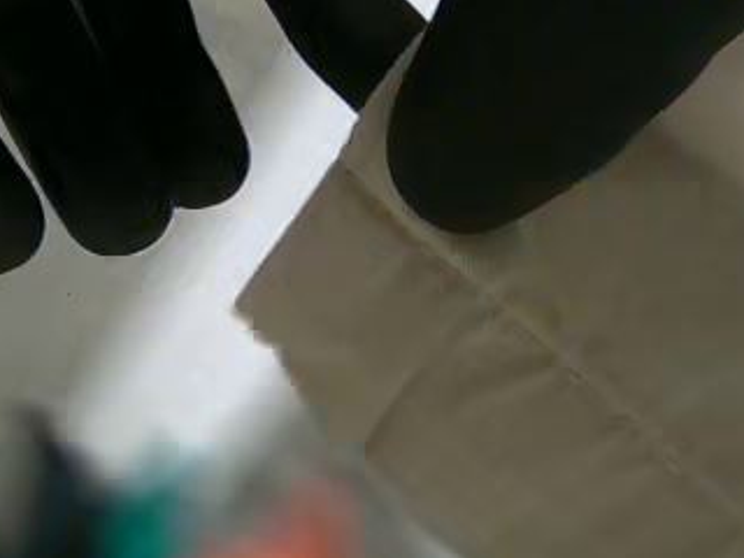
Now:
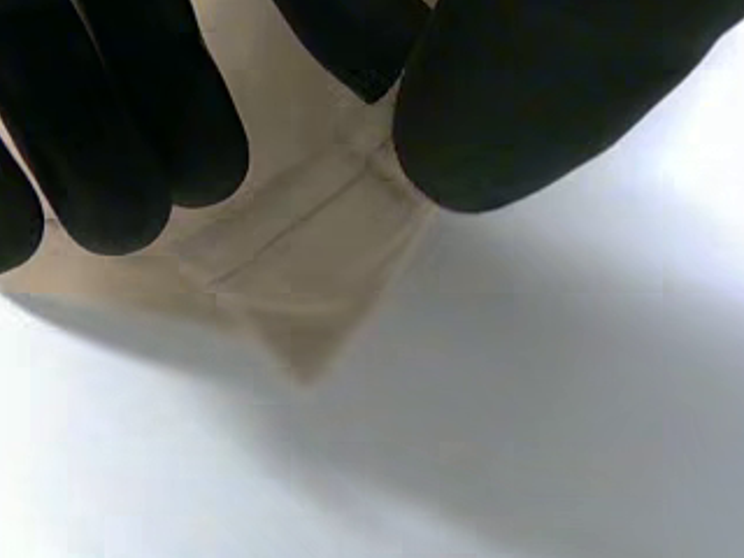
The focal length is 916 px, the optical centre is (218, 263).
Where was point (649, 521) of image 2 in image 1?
out of view
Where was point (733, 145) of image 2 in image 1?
out of view
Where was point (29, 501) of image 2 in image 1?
out of view
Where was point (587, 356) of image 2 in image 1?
out of view
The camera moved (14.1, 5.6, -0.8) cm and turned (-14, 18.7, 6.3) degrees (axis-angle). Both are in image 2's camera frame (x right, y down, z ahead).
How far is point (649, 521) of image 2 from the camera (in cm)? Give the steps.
Match in image 1: out of view, so can't triangulate
Estimated depth ~ 19.7 cm
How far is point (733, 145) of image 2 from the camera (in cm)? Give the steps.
Match in image 1: out of view, so can't triangulate
Estimated depth ~ 20.9 cm
